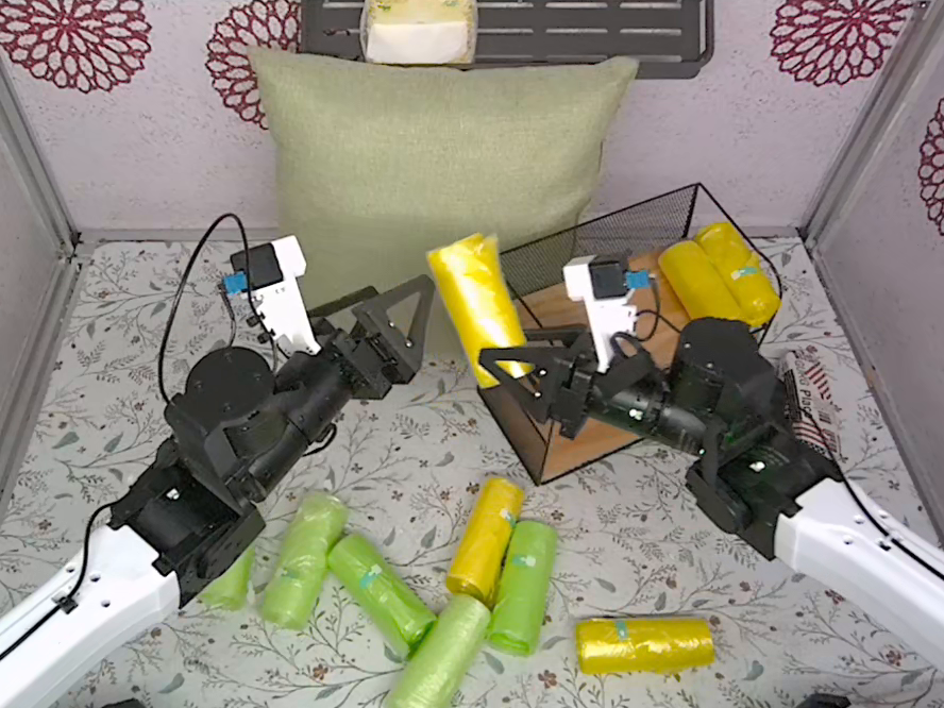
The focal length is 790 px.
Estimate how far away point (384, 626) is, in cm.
82.8
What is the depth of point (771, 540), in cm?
56.3
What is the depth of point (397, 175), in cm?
88.6
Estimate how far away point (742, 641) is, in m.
0.85
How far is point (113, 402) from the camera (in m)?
1.05
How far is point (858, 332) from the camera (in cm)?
118.4
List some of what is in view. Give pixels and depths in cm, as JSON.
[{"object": "yellow roll", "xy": [617, 645], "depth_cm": 80.9}, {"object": "yellow roll upright", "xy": [492, 508], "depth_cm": 90.9}, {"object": "green roll middle diagonal", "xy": [371, 582], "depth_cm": 84.4}, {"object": "white yellow sponge pack", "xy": [406, 22], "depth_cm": 92.1}, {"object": "green roll front", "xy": [432, 680], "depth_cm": 79.5}, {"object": "green roll", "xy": [526, 567], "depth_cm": 86.3}]
